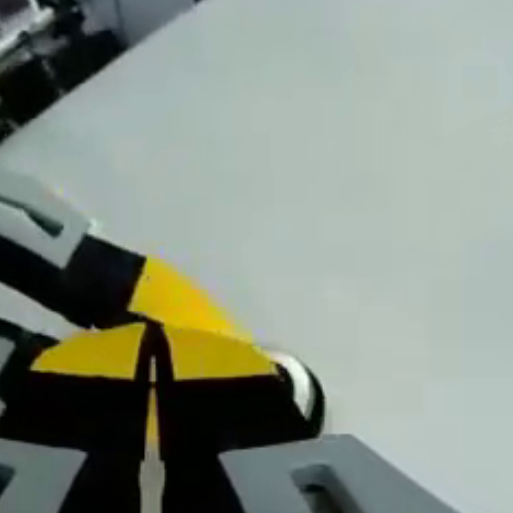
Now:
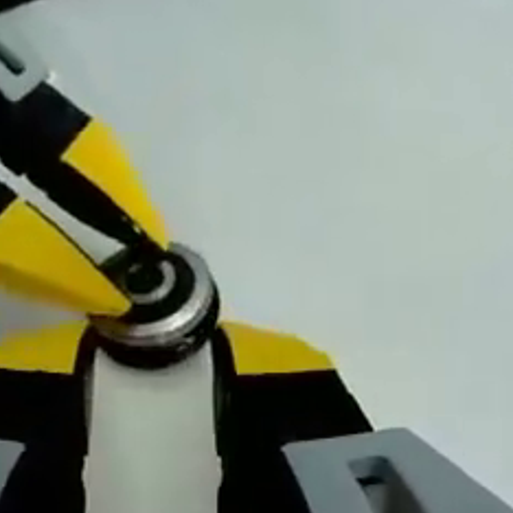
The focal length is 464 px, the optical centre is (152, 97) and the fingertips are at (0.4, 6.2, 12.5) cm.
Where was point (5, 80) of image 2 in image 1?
[45, 244]
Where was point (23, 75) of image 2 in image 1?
[62, 234]
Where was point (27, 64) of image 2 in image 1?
[63, 221]
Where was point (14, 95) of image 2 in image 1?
[60, 260]
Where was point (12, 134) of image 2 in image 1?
[70, 298]
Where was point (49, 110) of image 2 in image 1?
[102, 263]
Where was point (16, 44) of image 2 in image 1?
[45, 204]
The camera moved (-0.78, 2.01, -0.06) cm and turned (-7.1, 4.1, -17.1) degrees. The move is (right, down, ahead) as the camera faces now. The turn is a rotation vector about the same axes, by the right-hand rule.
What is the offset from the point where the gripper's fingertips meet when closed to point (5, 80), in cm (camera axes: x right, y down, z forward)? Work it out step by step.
Same point in image 1: (45, 244)
Lens distortion: too large to triangulate
Estimated depth ≈ 14.3 cm
Right of the camera ≈ -4.7 cm
Down from the camera ≈ -0.6 cm
From the fingertips = (right, down, depth) - fingertips = (-4.7, -0.6, 14.3) - (0.4, 6.2, 12.5) = (-5.1, -6.8, 1.8) cm
Is that point where the fingertips would close? no
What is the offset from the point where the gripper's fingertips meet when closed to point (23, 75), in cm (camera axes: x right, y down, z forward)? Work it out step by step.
Same point in image 1: (62, 234)
Lens distortion: small
With the camera's turn undone = (62, 234) rotated by (7.1, -4.1, 17.1) degrees = (2, 139)
Disparity in y = 139 - 75 = 64 px
Pixels from centre = 139 - 97 = 42 px
Depth = (focal length · move down - pixels from centre · move ahead) / disparity = (464 · 2.01 - 42 · (-0.06)) / 64 = (932.64 - (-2.52)) / 64 = 935.16 / 64 = 14.6 cm
Right of the camera = (x - centre x) · depth / focal length = (23 - 152) · 14.6 / 464 = -4.1 cm
Down from the camera = (y - centre y) · depth / focal length = (75 - 97) · 14.6 / 464 = -0.7 cm
From the fingertips = (right, down, depth) - fingertips = (-4.1, -0.7, 14.6) - (0.4, 6.2, 12.5) = (-4.5, -6.9, 2.1) cm
Is that point where the fingertips would close? no
